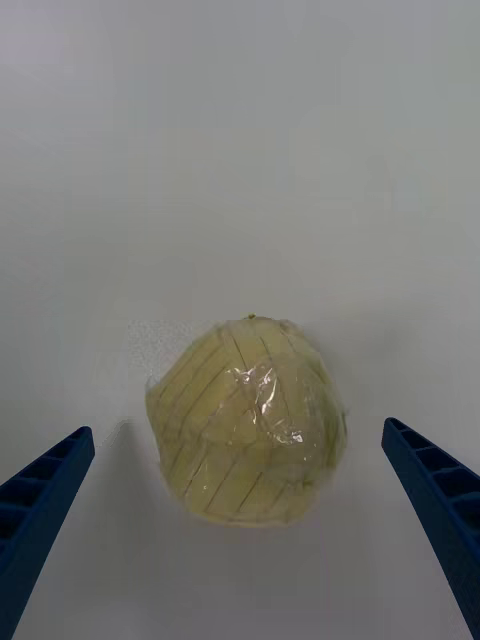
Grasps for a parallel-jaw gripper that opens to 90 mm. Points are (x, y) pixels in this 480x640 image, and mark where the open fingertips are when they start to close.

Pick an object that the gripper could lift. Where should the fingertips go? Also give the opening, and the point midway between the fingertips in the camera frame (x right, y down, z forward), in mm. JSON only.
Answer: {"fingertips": [[143, 509], [329, 340]], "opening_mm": 85, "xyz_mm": [2, 34, 135]}

